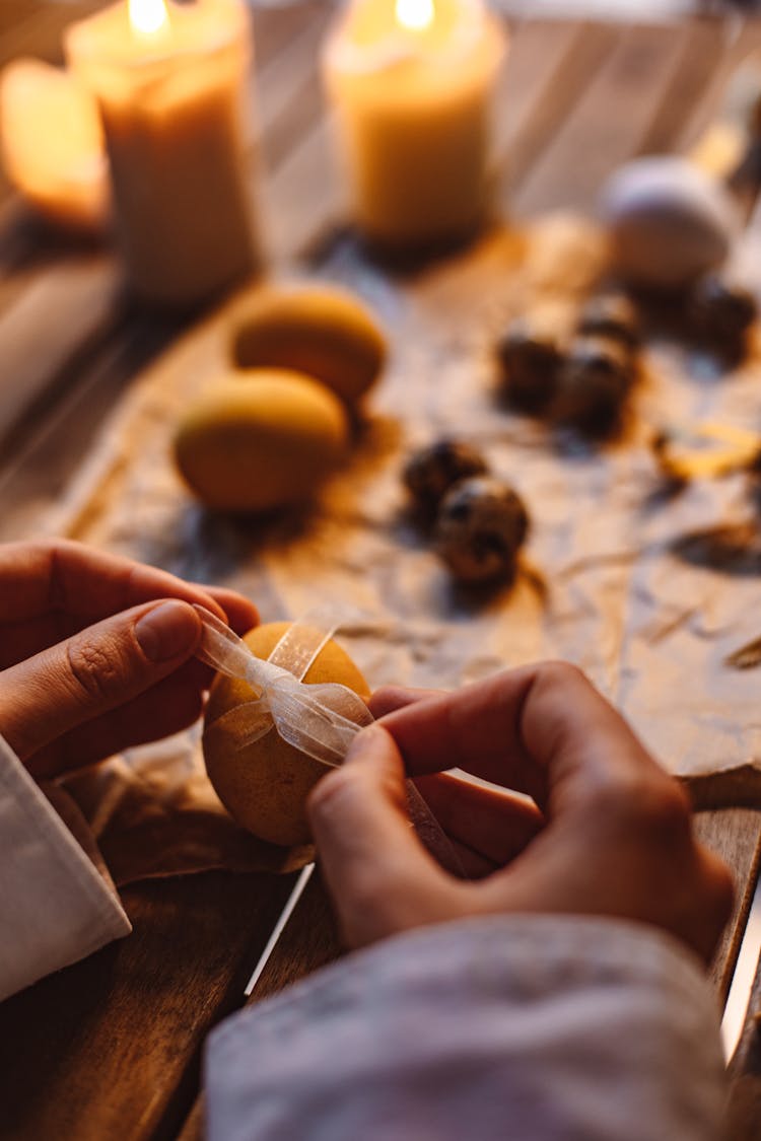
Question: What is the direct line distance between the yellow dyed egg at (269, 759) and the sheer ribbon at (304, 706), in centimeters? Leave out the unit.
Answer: 1.8

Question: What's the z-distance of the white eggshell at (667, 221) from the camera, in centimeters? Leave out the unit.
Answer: 61.2

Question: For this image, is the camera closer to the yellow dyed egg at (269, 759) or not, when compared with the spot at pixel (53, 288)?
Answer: yes

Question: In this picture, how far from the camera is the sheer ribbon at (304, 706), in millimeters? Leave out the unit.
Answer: 403

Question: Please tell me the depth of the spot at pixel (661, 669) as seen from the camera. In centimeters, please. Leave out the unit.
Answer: 47.0

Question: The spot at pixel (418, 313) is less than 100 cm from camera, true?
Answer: yes

